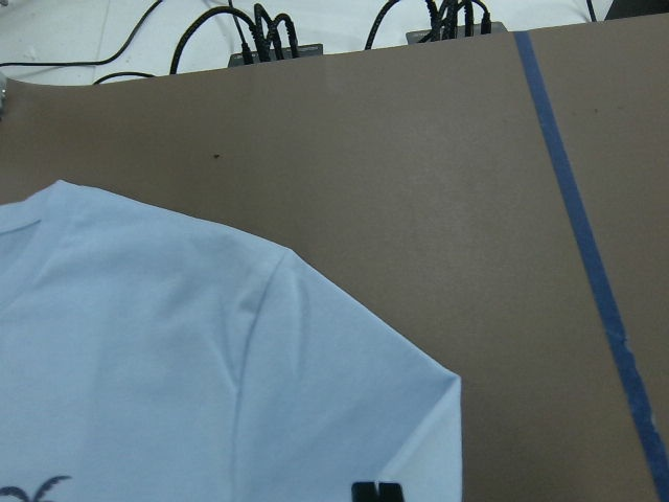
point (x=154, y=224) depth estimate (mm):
303
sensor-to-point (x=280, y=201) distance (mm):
303
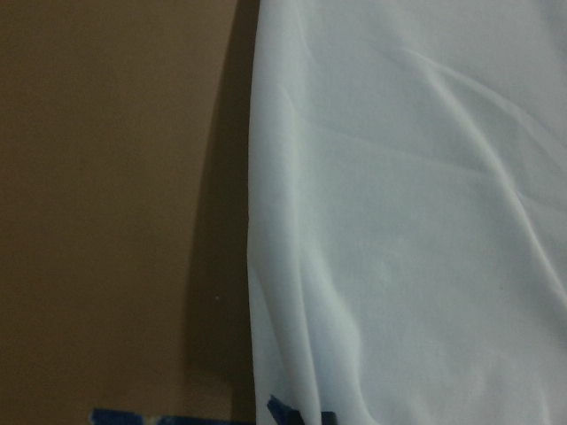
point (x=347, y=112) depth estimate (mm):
206
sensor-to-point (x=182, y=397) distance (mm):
166
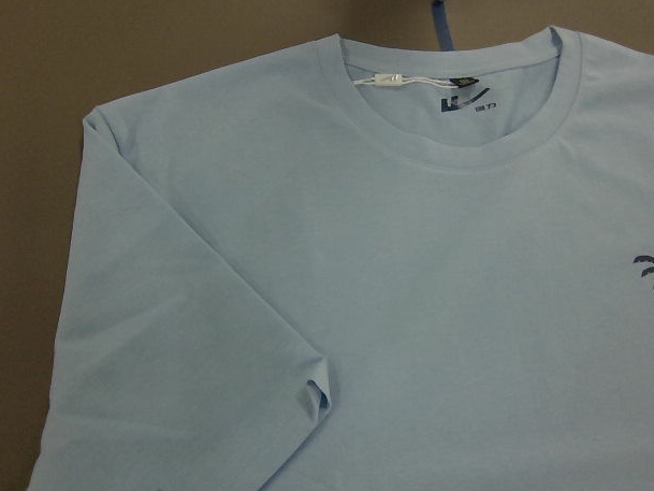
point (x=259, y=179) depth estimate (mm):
302
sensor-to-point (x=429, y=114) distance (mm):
333
